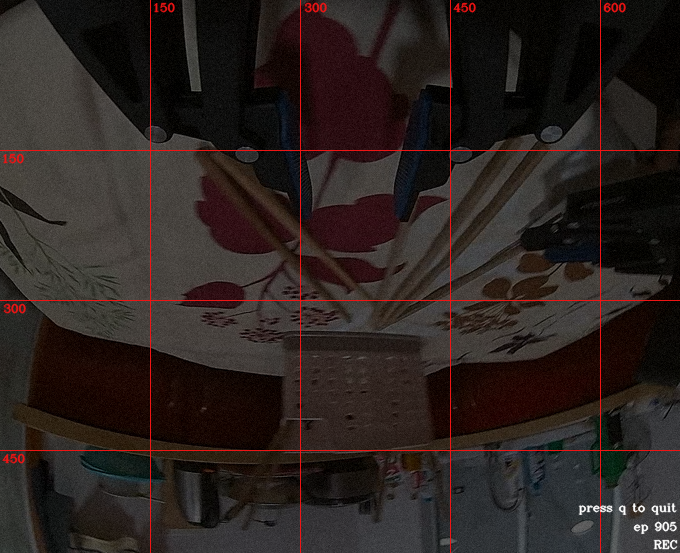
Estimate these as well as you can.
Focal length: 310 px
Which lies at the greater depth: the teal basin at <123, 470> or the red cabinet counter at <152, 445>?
The teal basin is further away.
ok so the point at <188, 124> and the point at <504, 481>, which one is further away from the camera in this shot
I'd go with the point at <504, 481>.
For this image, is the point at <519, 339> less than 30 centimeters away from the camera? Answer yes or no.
no
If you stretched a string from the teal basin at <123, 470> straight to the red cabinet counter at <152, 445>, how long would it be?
Looks like 30.8 centimeters.
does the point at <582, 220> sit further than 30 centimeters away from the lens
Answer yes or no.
no
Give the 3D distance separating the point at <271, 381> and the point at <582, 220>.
It comes to 83.3 centimeters.
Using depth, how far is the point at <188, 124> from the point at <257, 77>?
Just about 6.1 centimeters.
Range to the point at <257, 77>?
I'd say 11.3 centimeters.
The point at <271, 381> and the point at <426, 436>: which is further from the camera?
It would be the point at <271, 381>.
